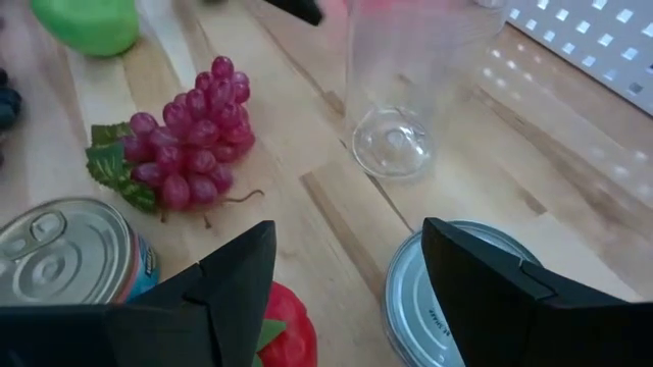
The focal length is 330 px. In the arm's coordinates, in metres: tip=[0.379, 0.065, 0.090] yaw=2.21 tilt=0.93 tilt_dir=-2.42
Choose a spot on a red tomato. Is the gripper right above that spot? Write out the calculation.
Red tomato: at (291, 351)
Where the gripper would land: (360, 304)
Gap right in the picture ≈ -0.029 m
Gap up in the picture ≈ -0.029 m
Picture right, in the arm's axes = (cos(yaw), sin(yaw)) = (cos(2.21), sin(2.21)) = (-0.597, 0.803)
Picture up, in the arm's axes = (-sin(yaw), cos(yaw)) = (-0.803, -0.597)
Move = gap right × picture right + gap up × picture up = -0.029 × (-0.597, 0.803) + (-0.029) × (-0.803, -0.597) = (0.041, -0.006) m
New position = tip + move = (0.379, 0.065) + (0.041, -0.006) = (0.420, 0.059) m
Length of the move = √(0.041² + (-0.006)²) = 0.041 m
Lined up (within 0.02 m)? 0.041 ≥ 0.02, so no
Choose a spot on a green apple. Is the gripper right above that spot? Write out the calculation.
Green apple: at (94, 24)
Where the gripper would land: (360, 304)
Gap right in the picture ≈ -0.215 m
Gap up in the picture ≈ 0.221 m
Picture right, in the arm's axes = (cos(yaw), sin(yaw)) = (cos(2.21), sin(2.21)) = (-0.597, 0.803)
Picture up, in the arm's axes = (-sin(yaw), cos(yaw)) = (-0.803, -0.597)
Move = gap right × picture right + gap up × picture up = -0.215 × (-0.597, 0.803) + 0.221 × (-0.803, -0.597) = (-0.049, -0.305) m
New position = tip + move = (0.379, 0.065) + (-0.049, -0.305) = (0.330, -0.240) m
Length of the move = √((-0.049)² + (-0.305)²) = 0.309 m
Lined up (within 0.02 m)? 0.309 ≥ 0.02, so no
